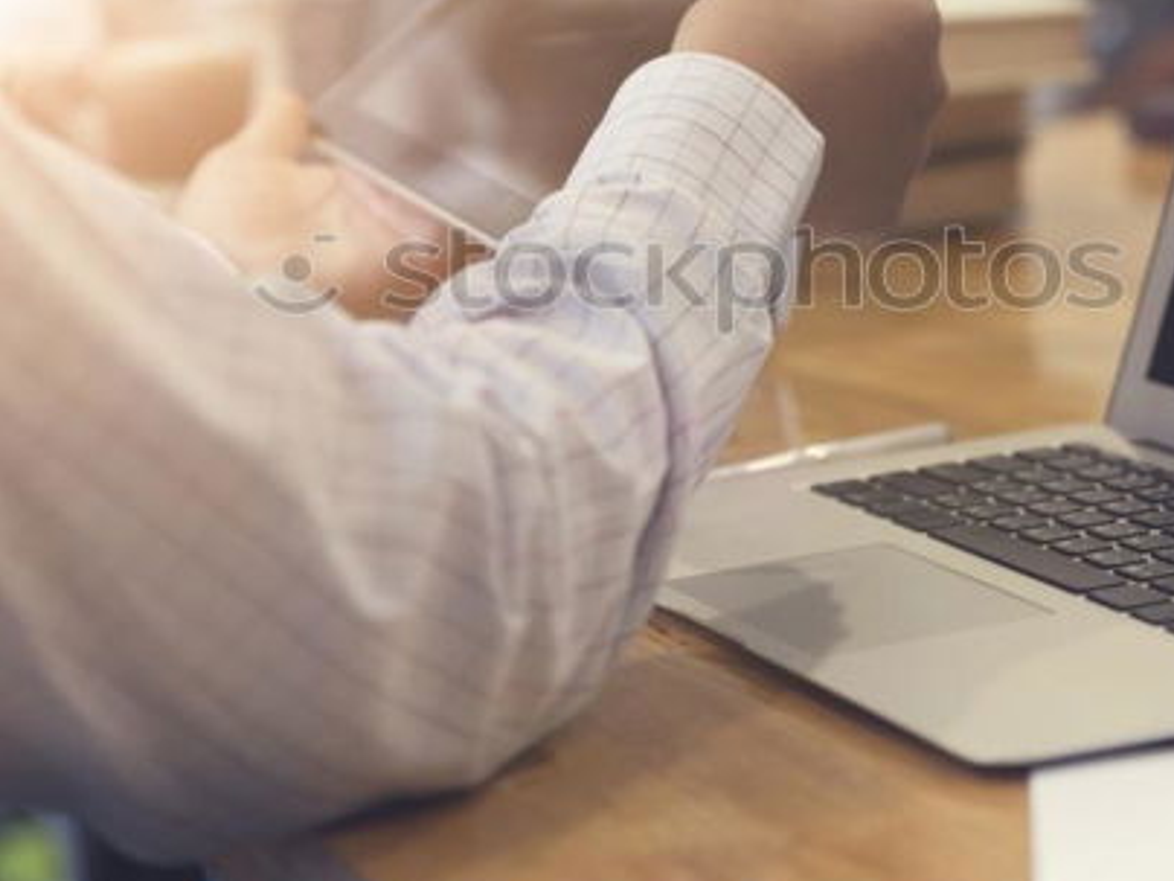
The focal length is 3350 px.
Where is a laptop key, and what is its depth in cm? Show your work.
Position in the image: (1030, 559)
Edge pixels: (931, 533), (1117, 582)
Span in the image = √((1117 - 931)² + (582 - 533)²) = 192 px
Real span ≈ 6.5 cm
Distance from the camera = focal length · real span / span in the image = 3350 · 6.5 / 192 = 113.4 cm
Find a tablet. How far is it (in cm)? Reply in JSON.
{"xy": [594, 4], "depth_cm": 134.3}
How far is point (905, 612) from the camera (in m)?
1.104
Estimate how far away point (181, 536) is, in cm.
92.8
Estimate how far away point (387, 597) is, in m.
0.946
